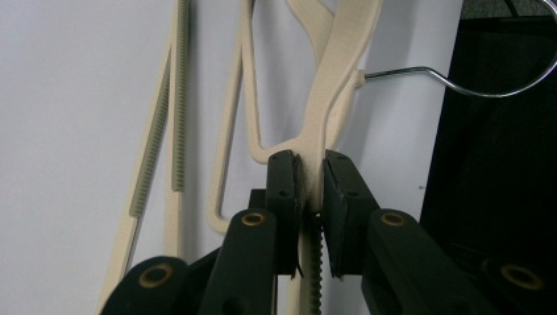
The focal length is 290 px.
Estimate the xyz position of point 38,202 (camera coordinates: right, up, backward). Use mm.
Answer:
(-164, -31, -193)

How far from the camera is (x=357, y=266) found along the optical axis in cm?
7.5

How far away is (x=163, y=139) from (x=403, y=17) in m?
0.147

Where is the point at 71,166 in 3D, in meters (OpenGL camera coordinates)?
(-0.141, -0.006, -0.193)

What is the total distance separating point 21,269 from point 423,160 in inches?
9.52

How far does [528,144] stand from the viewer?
0.188m

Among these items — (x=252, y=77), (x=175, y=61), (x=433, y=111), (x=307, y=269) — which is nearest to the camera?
(x=307, y=269)

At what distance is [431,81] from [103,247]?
19.3cm

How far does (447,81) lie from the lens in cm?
12.5

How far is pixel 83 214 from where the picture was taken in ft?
0.577

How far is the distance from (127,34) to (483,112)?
266 mm

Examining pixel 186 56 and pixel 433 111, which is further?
pixel 186 56

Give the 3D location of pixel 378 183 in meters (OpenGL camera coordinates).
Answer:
(0.043, -0.011, -0.123)

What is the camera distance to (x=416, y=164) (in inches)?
4.72

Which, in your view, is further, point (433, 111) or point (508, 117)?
point (508, 117)

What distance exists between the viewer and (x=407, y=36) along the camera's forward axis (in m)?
0.137

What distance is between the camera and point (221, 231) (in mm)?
129

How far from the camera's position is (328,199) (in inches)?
3.38

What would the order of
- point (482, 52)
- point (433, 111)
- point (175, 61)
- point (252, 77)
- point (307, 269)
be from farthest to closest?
point (482, 52) → point (175, 61) → point (252, 77) → point (433, 111) → point (307, 269)

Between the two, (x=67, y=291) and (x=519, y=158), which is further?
(x=519, y=158)

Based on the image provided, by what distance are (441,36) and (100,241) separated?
0.210 metres

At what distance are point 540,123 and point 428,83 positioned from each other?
123 mm

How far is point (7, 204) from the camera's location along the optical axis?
20.4 cm
